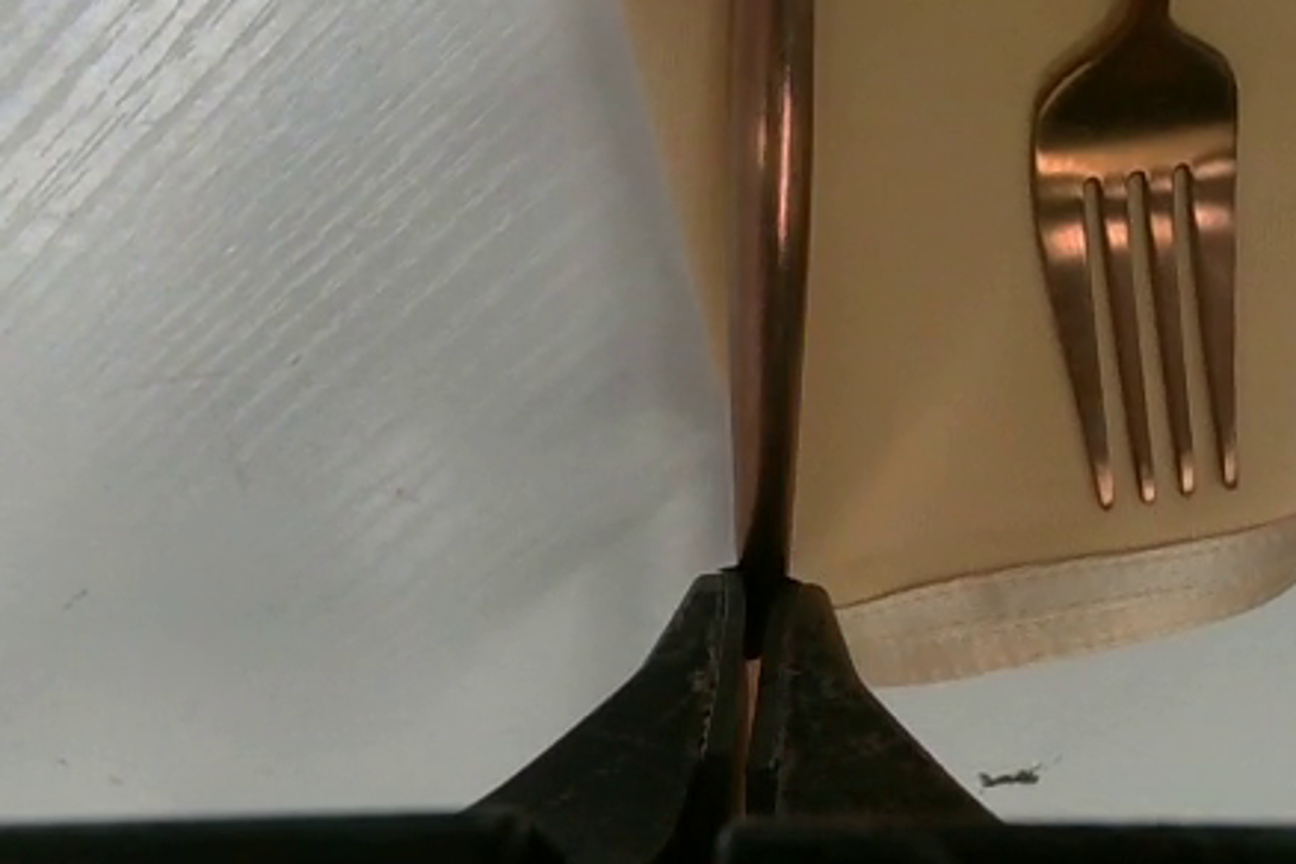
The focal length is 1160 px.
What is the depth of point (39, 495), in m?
0.162
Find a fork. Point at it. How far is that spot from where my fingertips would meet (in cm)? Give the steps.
Where the fingertips would meet: pixel (764, 598), depth ≈ 14.9 cm
Fork: pixel (1134, 131), depth ≈ 14.5 cm
Forward = object depth − fingertip depth = 14.5 − 14.9 = -0.4 cm
Right of the fingertips ≈ 4.7 cm
Down from the fingertips ≈ -5.9 cm
Distance = √(forward² + right² + down²) = √((-0.4)² + 4.7² + (-5.9)²) = 7.6 cm
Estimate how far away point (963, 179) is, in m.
0.148
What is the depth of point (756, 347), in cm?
15.4
